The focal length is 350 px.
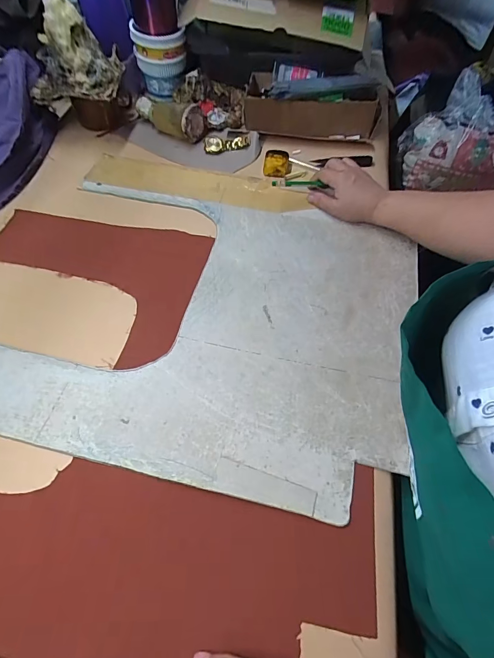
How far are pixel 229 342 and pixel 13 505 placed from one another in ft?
0.853

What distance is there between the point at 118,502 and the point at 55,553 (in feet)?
0.205

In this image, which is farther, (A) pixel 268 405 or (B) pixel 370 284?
(B) pixel 370 284

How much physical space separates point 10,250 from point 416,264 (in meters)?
0.546

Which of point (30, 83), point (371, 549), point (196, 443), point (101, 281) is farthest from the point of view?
point (30, 83)

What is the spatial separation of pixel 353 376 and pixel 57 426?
12.43 inches

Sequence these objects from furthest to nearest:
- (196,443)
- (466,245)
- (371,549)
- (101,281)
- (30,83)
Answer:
(30,83) → (101,281) → (466,245) → (196,443) → (371,549)

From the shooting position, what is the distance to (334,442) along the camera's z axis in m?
0.348

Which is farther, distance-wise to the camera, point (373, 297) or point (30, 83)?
point (30, 83)

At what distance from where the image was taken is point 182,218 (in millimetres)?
523

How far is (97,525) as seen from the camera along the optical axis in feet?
1.034

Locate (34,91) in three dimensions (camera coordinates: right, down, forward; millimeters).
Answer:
(-343, -382, 582)

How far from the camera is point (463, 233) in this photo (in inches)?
16.37

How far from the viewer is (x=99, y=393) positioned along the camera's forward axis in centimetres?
37.9

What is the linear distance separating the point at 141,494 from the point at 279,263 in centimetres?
31.8

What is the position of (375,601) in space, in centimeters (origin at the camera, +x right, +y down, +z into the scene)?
(10.4, 22.2, 28.0)

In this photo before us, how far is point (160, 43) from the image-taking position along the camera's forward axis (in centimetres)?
61.2

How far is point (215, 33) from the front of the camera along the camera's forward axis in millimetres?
586

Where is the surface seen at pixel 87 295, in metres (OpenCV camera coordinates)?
(-0.211, -0.044, 0.471)

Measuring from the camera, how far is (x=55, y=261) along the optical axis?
47.8cm

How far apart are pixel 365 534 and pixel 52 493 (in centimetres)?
28.9

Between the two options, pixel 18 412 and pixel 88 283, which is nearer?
pixel 18 412

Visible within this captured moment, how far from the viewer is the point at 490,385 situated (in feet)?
0.712
